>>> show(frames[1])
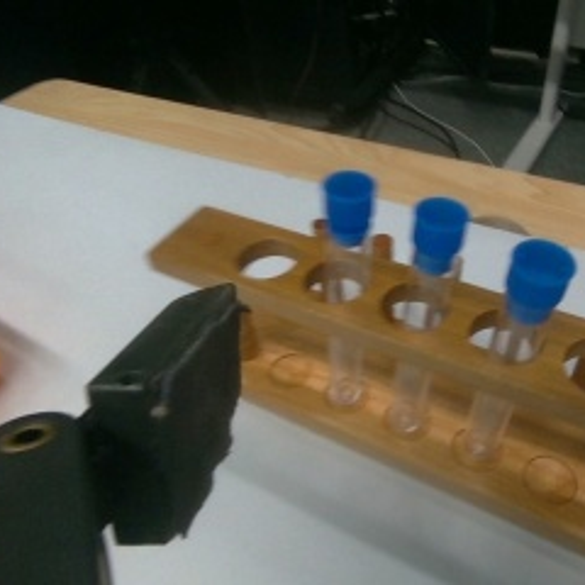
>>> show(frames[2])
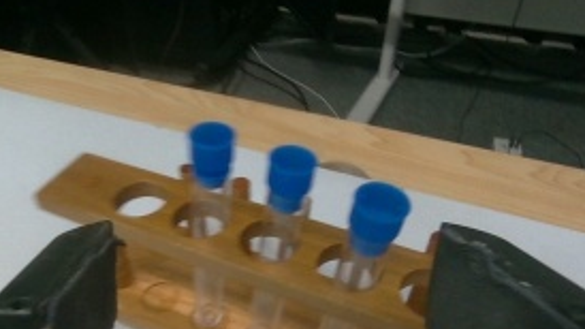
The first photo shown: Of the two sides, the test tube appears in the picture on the right.
